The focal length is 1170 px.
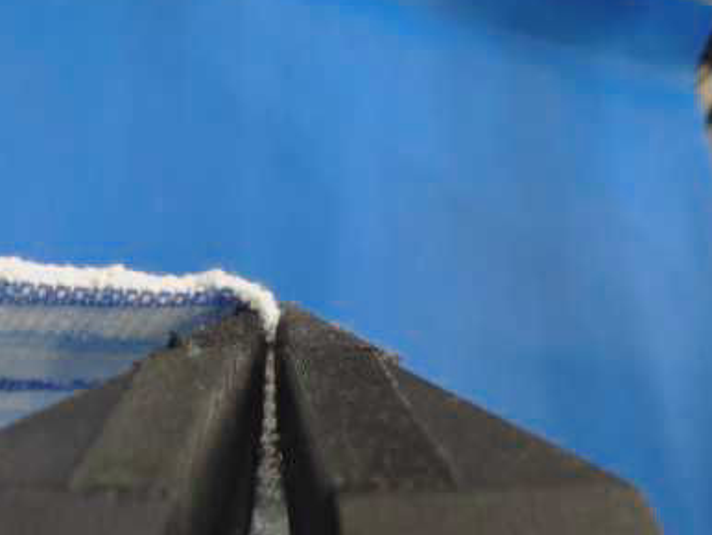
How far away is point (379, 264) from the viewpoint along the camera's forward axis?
37.6cm

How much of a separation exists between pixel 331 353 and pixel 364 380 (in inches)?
0.46

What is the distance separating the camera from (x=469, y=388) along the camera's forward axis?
367mm

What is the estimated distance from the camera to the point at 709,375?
41.1cm

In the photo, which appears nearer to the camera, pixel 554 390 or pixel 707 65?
pixel 554 390

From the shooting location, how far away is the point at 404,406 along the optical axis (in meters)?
0.115

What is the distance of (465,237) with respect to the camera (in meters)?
0.398

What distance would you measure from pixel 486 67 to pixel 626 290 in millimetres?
99

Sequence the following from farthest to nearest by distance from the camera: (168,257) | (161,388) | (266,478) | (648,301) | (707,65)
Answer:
(707,65), (648,301), (168,257), (266,478), (161,388)

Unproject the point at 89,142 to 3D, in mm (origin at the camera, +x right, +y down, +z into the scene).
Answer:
(-79, -37, 346)

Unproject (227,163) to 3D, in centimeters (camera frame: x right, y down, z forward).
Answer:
(-4.0, -3.3, 36.7)

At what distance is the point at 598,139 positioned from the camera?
0.454 meters

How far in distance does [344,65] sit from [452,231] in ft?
0.235

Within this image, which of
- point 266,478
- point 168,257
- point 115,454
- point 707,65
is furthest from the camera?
point 707,65

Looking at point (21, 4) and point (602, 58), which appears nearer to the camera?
point (21, 4)

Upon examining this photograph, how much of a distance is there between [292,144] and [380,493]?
29.6 cm

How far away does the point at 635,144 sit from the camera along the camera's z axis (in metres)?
0.462

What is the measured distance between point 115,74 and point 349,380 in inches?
10.30

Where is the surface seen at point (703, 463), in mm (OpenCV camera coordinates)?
(112, 64, 389)

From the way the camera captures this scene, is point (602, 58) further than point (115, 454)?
Yes

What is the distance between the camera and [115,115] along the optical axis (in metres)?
0.356

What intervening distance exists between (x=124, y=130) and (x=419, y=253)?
0.103m

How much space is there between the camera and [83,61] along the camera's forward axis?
36.2 cm
